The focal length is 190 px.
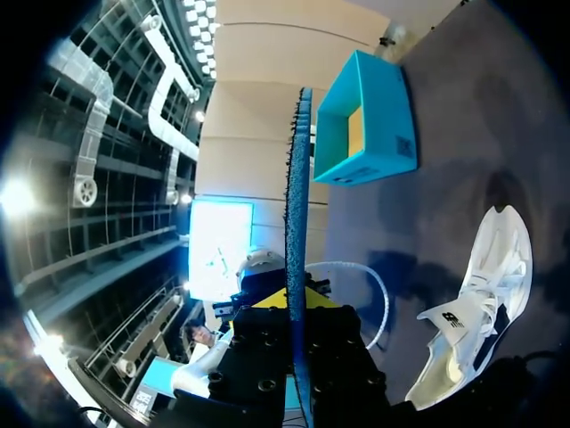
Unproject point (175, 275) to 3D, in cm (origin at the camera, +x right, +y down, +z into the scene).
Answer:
(-477.4, 216.5, 595.1)

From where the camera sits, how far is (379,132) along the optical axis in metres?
0.31

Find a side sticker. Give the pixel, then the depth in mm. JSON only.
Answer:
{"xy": [406, 142], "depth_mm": 321}

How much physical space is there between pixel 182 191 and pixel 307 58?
6.11 meters

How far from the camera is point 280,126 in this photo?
74.26 inches

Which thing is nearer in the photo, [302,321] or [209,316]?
[302,321]

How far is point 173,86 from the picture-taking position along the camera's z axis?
3.61 m

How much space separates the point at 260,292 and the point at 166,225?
7233 mm

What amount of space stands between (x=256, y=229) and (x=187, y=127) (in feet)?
18.34

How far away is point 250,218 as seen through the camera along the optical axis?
70.20 inches

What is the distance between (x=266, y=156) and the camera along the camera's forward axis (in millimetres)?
1903

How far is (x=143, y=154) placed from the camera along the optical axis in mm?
3748

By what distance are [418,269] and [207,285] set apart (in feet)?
6.14

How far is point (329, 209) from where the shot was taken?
88.3 centimetres

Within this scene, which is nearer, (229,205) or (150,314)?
(229,205)

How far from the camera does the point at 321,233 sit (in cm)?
207.9

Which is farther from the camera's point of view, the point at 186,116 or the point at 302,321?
the point at 186,116

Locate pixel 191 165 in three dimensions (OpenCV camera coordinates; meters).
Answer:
(-3.839, -1.946, 5.786)
